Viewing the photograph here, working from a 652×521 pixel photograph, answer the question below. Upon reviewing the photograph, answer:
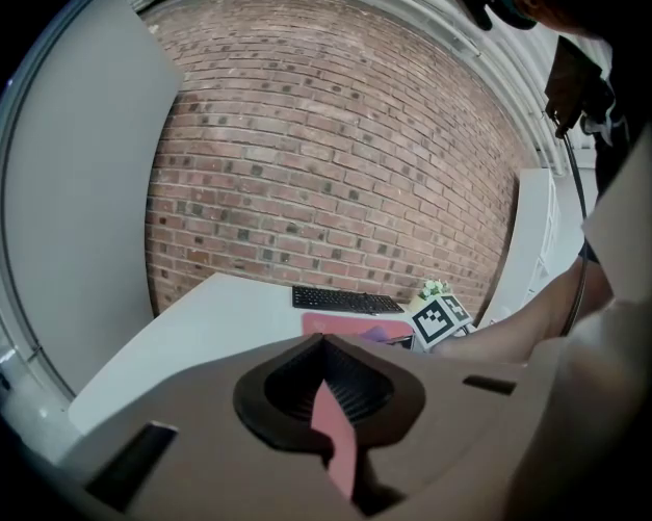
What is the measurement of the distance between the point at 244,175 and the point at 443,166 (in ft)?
2.879

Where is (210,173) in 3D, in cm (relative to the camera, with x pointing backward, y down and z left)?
(-44.3, -31.6, 41.4)

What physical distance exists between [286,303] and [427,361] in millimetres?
468

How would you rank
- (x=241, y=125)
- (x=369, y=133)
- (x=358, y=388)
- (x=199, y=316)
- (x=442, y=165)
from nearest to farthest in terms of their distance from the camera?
(x=358, y=388), (x=199, y=316), (x=241, y=125), (x=369, y=133), (x=442, y=165)

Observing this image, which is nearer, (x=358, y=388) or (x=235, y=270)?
(x=358, y=388)

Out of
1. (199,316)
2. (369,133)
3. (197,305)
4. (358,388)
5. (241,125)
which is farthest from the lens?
(369,133)

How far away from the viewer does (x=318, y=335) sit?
0.103 m

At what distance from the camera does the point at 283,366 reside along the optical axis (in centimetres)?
6.5

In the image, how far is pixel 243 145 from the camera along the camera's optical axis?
44.0 cm

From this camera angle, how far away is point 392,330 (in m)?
0.471

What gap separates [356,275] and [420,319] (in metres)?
0.433

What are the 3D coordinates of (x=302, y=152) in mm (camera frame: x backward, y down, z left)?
(-486, -384, 83)

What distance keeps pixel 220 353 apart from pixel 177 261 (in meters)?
0.514

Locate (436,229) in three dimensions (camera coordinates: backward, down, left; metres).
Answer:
(-0.675, -0.153, -0.541)

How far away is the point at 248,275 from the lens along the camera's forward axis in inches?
22.51

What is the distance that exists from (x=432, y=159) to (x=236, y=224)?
884mm

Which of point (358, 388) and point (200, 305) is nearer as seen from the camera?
point (358, 388)

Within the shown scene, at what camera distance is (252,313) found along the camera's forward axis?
1.271 feet

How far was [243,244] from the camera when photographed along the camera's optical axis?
1.769 ft

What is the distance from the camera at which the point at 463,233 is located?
28.31 inches

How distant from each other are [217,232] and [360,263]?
573 millimetres

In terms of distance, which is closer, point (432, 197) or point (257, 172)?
point (257, 172)

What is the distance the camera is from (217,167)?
444 millimetres
